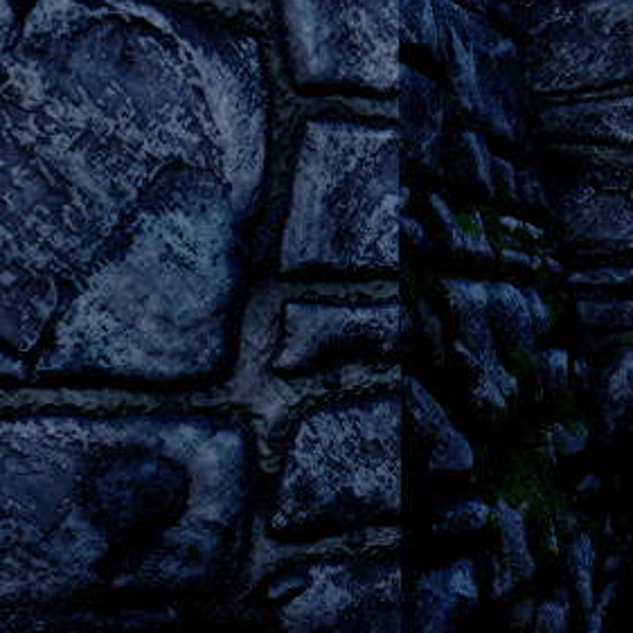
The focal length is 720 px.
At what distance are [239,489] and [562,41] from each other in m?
3.29

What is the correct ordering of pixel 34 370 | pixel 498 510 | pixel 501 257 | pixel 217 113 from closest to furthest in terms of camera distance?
pixel 34 370 → pixel 217 113 → pixel 498 510 → pixel 501 257

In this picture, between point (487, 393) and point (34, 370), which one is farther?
point (487, 393)

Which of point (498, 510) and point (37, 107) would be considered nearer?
point (37, 107)

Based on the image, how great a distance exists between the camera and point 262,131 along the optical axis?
1724 mm

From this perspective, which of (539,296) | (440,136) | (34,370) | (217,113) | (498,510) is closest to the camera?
(34,370)

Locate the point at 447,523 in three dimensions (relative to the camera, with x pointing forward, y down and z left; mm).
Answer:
(2220, 675, -423)

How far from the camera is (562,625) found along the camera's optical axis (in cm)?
261

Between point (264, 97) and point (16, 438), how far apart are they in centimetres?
92

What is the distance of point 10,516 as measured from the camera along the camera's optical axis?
1557mm

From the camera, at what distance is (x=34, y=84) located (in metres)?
1.58

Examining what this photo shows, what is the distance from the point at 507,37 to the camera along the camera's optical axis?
3912 millimetres

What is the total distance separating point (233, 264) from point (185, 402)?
33cm

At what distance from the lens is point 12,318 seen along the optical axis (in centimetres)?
156

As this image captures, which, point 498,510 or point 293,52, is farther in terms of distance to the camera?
point 498,510

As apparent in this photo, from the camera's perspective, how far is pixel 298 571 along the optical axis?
1.77 metres

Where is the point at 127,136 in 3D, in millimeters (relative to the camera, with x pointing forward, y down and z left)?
(1635, -353, 388)

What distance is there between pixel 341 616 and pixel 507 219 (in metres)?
2.17

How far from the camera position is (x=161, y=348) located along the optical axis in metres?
1.66

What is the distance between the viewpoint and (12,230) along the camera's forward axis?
156 centimetres

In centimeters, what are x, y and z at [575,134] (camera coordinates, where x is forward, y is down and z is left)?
(401, -92, -138)

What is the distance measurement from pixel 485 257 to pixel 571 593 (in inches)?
56.9

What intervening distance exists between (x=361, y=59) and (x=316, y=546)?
1165 millimetres
